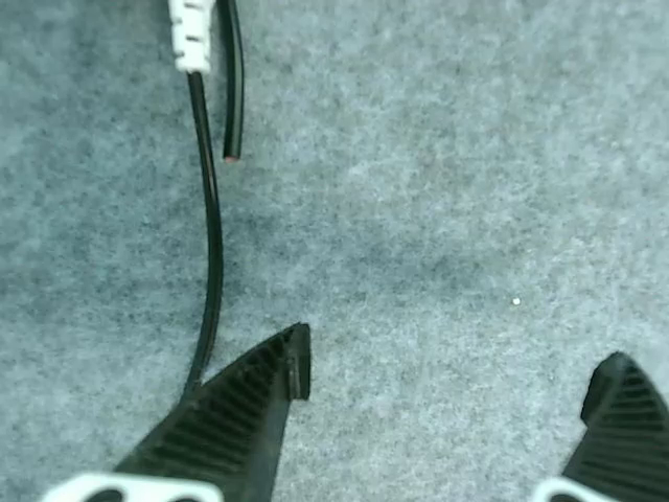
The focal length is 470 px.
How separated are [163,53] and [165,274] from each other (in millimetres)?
60

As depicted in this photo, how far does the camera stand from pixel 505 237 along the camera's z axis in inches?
5.43

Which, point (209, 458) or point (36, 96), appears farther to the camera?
point (36, 96)

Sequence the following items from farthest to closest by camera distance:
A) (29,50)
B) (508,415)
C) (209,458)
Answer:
1. (508,415)
2. (29,50)
3. (209,458)

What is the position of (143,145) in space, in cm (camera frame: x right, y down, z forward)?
(-5.6, -2.9, 13.0)

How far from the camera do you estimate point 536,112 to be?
0.433 ft

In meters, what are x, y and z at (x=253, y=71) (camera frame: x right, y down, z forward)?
(-0.025, -0.049, 0.129)

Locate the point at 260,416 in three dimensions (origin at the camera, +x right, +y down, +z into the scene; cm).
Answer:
(-1.7, 3.2, 9.2)

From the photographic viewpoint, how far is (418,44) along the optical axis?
0.424 ft

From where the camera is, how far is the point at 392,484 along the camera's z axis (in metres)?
0.15

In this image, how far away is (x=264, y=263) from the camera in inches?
5.37

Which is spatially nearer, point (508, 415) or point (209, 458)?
point (209, 458)

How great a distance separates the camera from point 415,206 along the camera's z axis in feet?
0.45

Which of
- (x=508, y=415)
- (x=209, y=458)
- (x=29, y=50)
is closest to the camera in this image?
(x=209, y=458)

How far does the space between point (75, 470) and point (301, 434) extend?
0.07 meters

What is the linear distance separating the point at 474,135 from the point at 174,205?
0.284 feet

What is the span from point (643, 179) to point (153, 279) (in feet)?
0.47

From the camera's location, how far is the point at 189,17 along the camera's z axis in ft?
0.36

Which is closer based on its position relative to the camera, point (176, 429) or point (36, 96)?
point (176, 429)

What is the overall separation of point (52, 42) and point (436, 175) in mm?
110

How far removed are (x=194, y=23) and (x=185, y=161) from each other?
0.04m

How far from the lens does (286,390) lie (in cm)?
10.8

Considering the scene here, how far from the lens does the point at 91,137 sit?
130 mm
